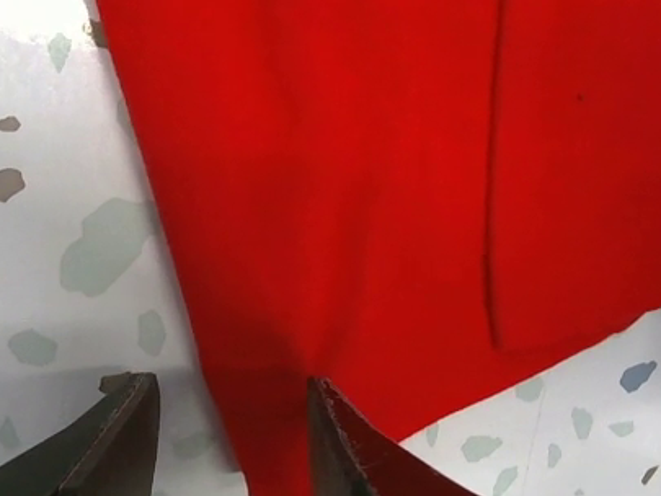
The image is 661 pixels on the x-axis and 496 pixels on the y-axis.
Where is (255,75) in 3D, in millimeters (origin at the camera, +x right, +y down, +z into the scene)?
(-18, -40, 148)

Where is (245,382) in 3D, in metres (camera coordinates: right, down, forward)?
(-0.021, 0.034, 0.157)

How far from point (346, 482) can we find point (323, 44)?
107 millimetres

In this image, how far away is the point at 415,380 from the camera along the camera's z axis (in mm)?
184

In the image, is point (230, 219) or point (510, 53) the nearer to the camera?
point (230, 219)

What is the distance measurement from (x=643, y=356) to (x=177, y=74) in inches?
8.00

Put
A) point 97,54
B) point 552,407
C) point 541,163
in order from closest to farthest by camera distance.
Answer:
point 97,54 → point 541,163 → point 552,407

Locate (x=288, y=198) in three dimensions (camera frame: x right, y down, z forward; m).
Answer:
(-0.010, -0.012, 0.154)

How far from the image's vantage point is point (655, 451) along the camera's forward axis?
265 millimetres

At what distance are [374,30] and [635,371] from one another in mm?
168

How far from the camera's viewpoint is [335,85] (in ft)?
0.522

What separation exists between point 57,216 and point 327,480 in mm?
82

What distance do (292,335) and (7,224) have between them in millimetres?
71

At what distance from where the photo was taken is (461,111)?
0.592 feet

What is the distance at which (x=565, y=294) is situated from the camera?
207 mm

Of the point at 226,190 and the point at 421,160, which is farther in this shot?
the point at 421,160

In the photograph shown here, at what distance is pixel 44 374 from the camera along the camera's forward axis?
0.139 meters

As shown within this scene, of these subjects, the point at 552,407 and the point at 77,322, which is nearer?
the point at 77,322

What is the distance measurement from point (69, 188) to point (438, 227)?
99 mm

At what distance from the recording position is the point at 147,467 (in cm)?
12.3

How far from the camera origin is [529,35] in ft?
0.611

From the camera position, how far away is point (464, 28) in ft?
0.577

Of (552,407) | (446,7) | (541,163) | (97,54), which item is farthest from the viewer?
(552,407)
